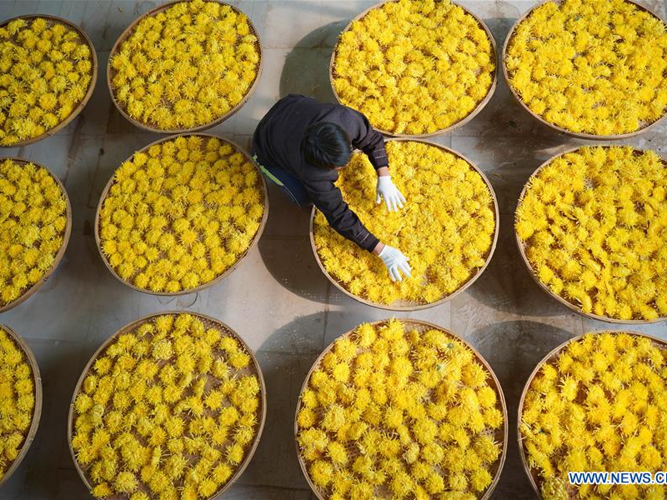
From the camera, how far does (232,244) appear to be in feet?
8.73

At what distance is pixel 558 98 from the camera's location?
278 cm

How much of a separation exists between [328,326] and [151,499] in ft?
4.35

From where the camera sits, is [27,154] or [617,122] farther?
[27,154]

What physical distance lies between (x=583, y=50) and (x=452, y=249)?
5.17 ft

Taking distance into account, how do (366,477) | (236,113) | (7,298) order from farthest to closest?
1. (236,113)
2. (7,298)
3. (366,477)

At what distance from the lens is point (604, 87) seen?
9.16 ft

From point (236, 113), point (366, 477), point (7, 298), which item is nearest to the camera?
point (366, 477)

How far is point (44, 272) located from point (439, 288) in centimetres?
231

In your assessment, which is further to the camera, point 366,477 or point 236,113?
point 236,113

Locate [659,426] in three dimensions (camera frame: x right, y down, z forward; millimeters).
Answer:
(1564, 848, 2247)

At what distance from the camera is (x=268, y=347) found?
2922 millimetres

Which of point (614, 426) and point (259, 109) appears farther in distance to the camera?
point (259, 109)

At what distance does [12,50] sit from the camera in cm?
321

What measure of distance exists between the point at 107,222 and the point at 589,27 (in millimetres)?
3244

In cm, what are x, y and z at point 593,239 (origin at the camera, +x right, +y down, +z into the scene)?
(141, -6, 253)

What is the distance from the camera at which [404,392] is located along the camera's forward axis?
2.34 meters

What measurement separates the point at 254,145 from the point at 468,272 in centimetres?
140

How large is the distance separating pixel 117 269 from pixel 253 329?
35.4 inches

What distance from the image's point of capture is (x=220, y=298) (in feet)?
9.98

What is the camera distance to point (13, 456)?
7.85 ft

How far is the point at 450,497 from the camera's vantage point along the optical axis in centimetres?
216

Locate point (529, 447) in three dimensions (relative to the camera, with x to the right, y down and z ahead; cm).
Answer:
(94, 95, 223)
